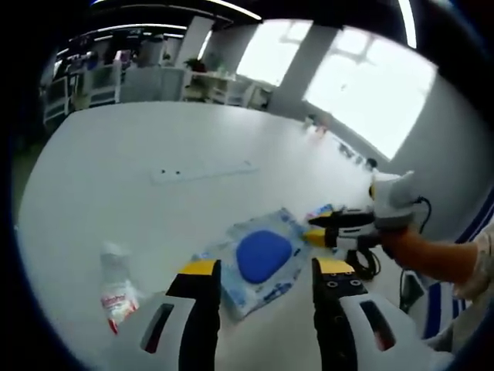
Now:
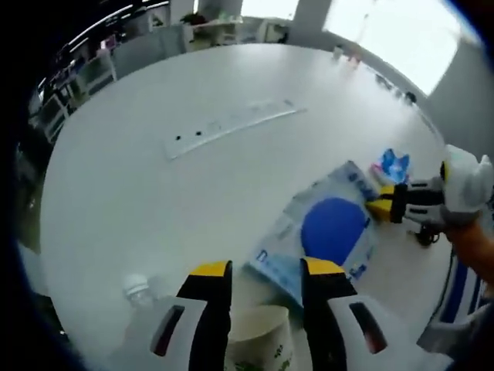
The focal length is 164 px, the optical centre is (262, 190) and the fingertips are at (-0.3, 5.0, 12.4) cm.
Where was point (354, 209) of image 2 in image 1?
[283, 241]
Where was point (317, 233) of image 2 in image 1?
[249, 252]
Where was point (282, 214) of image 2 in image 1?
[224, 234]
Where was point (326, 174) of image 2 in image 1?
[262, 214]
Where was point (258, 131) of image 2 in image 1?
[221, 180]
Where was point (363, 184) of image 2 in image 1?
[295, 224]
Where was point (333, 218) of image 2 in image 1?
[264, 245]
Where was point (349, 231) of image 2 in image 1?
[276, 255]
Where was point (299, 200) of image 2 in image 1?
[238, 227]
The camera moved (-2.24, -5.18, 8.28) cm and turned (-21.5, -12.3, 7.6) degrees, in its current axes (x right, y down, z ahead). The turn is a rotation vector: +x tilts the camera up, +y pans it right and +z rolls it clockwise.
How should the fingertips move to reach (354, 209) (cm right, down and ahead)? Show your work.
Same point in image 1: (283, 241)
Lens distortion: noticeable, but triangulation still works here
With the camera's turn undone = (283, 241) rotated by (21.5, 12.3, -7.6) degrees = (322, 173)
Parallax in y = 173 - 209 = -36 px
Pixels from centre = 173 - 190 = -17 px
Depth = (focal length × move down - pixels from centre × move ahead) / parallax = (164 × (-5.18) - (-17) × 8.28) / (-36) = (-849.52 - (-140.76)) / (-36) = -708.76 / (-36) = 19.7 cm
Right of the camera ≈ 12.5 cm
Down from the camera ≈ 2.5 cm
From the fingertips = (right, down, depth) - fingertips = (12.5, 2.5, 19.7) - (-0.3, 5.0, 12.4) = (12.8, -2.5, 7.3) cm
Would the fingertips close on that exact spot? no
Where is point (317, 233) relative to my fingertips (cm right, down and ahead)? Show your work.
Same point in image 1: (249, 252)
Lens distortion: small
With the camera's turn undone = (249, 252) rotated by (21.5, 12.3, -7.6) degrees = (288, 187)
Parallax in y = 187 - 233 = -46 px
Pixels from centre = 187 - 190 = -3 px
Depth = (focal length × move down - pixels from centre × move ahead) / parallax = (164 × (-5.18) - (-3) × 8.28) / (-46) = (-849.52 - (-24.84)) / (-46) = -824.68 / (-46) = 17.9 cm
Right of the camera ≈ 6.4 cm
Down from the camera ≈ 5.0 cm
From the fingertips = (right, down, depth) - fingertips = (6.4, 5.0, 17.9) - (-0.3, 5.0, 12.4) = (6.7, 0.0, 5.5) cm
Would the fingertips close on that exact spot? no
